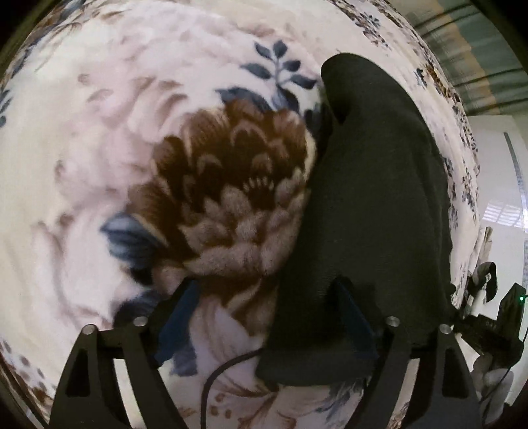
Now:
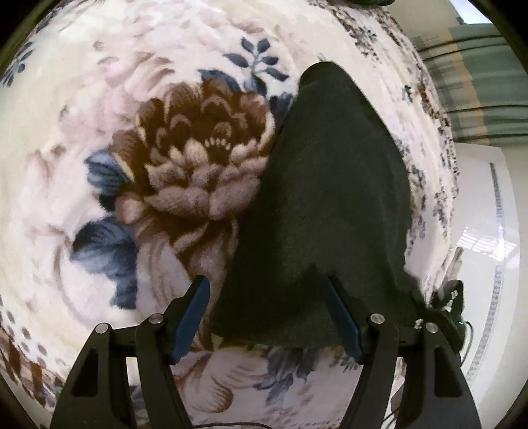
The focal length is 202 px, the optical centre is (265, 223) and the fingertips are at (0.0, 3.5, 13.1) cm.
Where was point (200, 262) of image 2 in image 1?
[256, 317]
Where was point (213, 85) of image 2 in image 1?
[238, 107]
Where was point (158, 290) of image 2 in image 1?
[218, 351]
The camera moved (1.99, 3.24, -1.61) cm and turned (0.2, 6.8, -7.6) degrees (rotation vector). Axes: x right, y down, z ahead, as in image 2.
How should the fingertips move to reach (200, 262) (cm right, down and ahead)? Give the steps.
Match in image 1: (256, 317)
Lens distortion: too large to triangulate
Estimated depth ≈ 13.4 cm
Right of the camera ≈ -4.5 cm
Down from the camera ≈ 2.7 cm
Offset = (right, down, depth) - fingertips = (-4.5, 2.7, 13.4) - (0.0, 3.5, 13.1) = (-4.5, -0.8, 0.3) cm
Is that point where the fingertips would close? maybe
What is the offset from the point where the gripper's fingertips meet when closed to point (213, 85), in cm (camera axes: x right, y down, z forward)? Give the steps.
Match in image 1: (238, 107)
Lens distortion: too large to triangulate
Estimated depth ≈ 12.9 cm
Right of the camera ≈ -4.1 cm
Down from the camera ≈ -11.0 cm
Offset = (right, down, depth) - fingertips = (-4.1, -11.0, 12.9) - (0.0, 3.5, 13.1) = (-4.1, -14.5, -0.2) cm
Is that point where the fingertips would close? no
